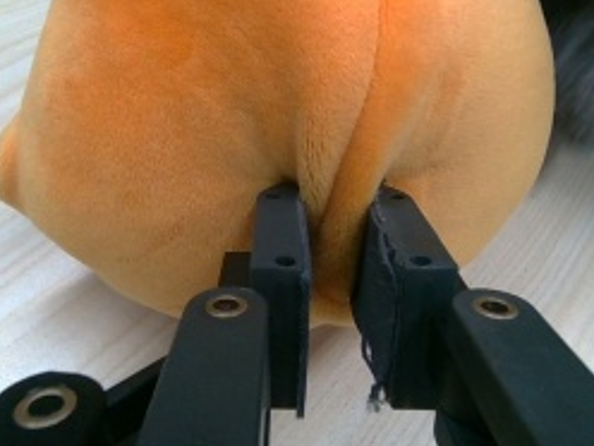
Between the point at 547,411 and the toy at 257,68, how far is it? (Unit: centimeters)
roughly 6.6 cm
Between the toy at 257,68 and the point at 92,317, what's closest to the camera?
the toy at 257,68
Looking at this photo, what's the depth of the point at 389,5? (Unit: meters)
roughly 0.086 m
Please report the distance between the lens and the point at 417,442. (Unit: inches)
roughly 5.8 in
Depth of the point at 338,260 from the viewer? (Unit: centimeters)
roughly 10.1 cm
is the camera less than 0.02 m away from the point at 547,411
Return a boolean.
false
